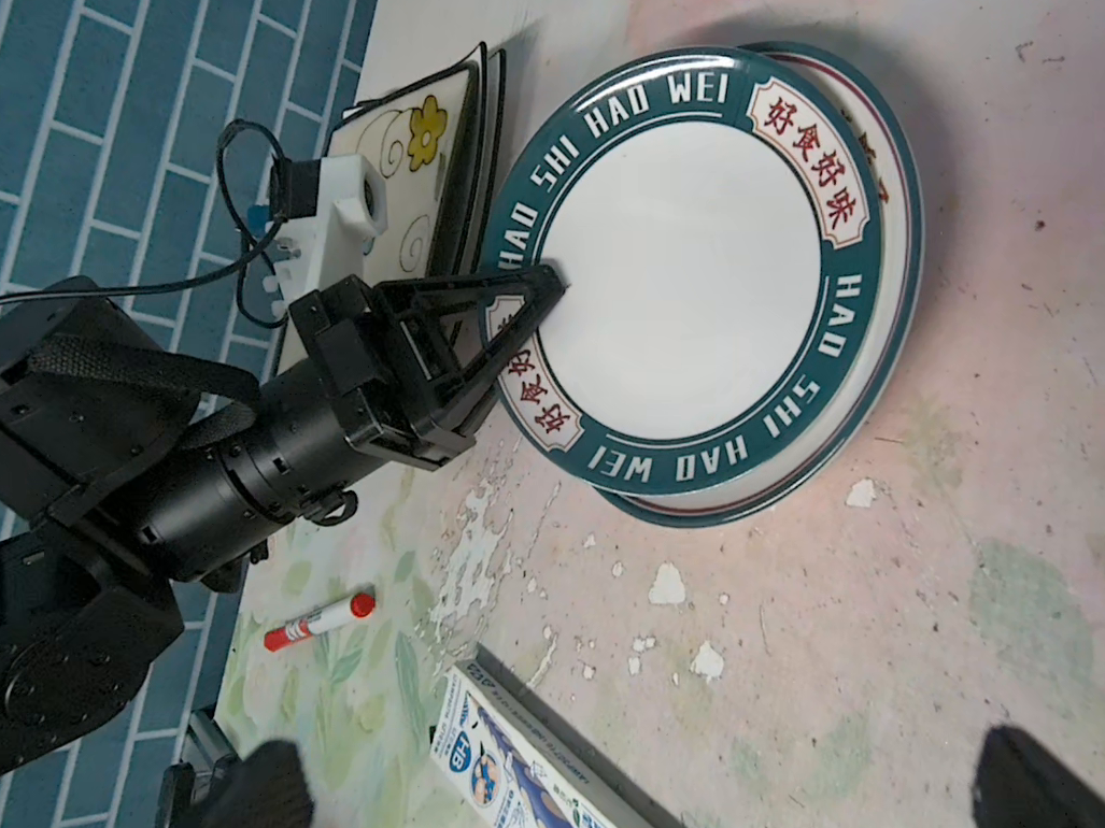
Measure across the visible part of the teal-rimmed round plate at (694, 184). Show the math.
Physical size ≈ 17.7 cm
Opposite edges: (658, 53), (717, 487)
Apparent size = √((717 − 658)² + (487 − 53)²) = 438 px
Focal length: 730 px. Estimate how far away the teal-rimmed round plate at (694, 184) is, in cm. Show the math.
Distance = focal length × physical size ÷ apparent size = 730 × 17.7 ÷ 438 = 29.5 cm
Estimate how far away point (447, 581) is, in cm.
44.3
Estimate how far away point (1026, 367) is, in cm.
24.2
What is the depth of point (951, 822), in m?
0.232
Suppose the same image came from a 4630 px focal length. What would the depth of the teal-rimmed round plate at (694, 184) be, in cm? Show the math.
Distance = focal length × physical size ÷ apparent size = 4630 × 17.7 ÷ 438 = 187.1 cm
